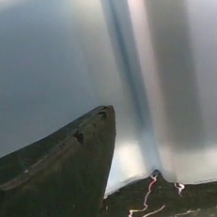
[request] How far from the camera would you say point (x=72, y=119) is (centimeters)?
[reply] 14.9 centimeters
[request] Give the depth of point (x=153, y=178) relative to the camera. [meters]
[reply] 0.193 meters
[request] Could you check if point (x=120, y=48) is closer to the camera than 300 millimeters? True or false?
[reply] true
